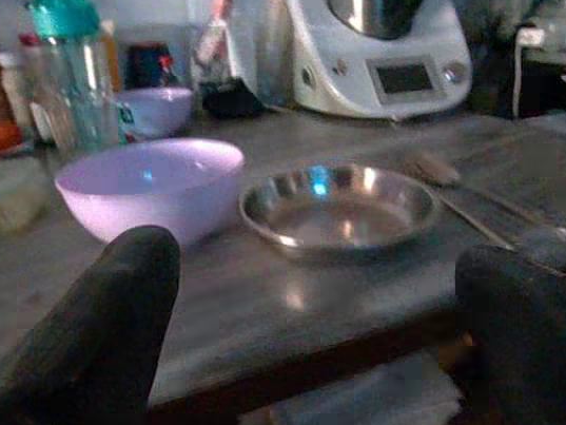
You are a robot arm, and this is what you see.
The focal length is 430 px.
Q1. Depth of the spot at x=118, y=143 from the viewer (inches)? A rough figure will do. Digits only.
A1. 20

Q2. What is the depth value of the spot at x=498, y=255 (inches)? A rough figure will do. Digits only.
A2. 4

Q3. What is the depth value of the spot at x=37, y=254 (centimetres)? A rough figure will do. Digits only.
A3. 35

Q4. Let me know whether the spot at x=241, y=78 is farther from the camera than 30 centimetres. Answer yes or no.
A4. Yes.

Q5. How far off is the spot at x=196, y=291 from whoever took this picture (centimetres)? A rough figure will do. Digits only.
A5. 29

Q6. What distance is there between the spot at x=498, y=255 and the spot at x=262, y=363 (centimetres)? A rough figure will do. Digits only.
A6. 17

